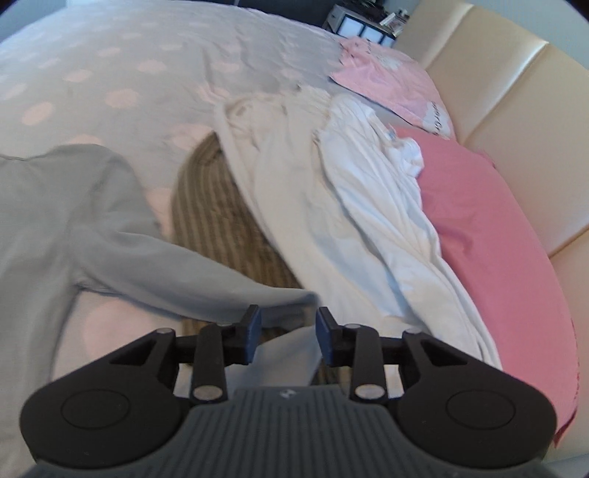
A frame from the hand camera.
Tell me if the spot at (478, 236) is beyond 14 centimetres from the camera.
yes

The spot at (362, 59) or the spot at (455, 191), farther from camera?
the spot at (362, 59)

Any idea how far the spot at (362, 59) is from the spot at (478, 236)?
73.1 centimetres

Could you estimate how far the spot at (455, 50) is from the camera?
71.3 centimetres

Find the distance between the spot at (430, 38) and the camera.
84.2 centimetres

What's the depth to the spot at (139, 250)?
21.6 centimetres

